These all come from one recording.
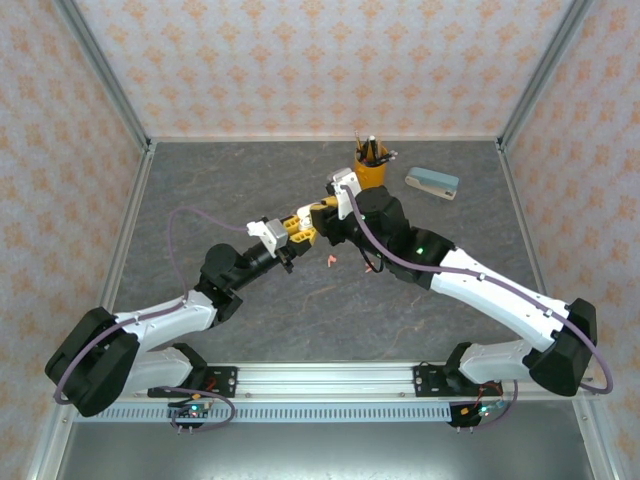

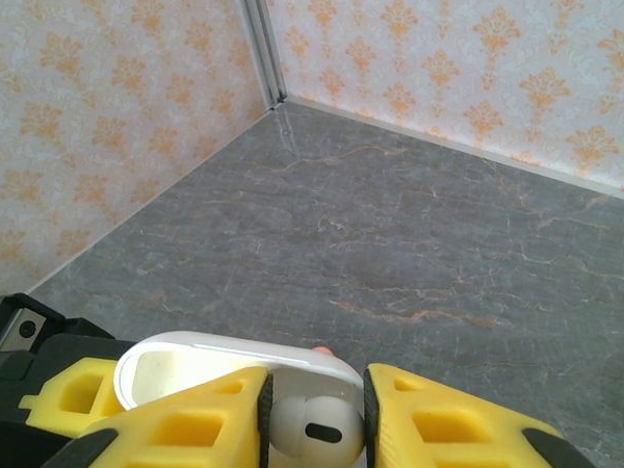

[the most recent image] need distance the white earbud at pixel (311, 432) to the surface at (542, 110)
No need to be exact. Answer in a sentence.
The distance from the white earbud at pixel (311, 432) to the surface at (542, 110) is 571 millimetres.
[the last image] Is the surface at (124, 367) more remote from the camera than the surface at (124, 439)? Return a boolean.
True
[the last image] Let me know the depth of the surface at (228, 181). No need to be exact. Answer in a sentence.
Along the camera's viewing axis, the surface at (228, 181) is 652 millimetres out.
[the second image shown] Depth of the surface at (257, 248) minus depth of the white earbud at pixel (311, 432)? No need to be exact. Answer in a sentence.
Behind the white earbud at pixel (311, 432), at a greater camera distance, sits the surface at (257, 248), by 456 millimetres.
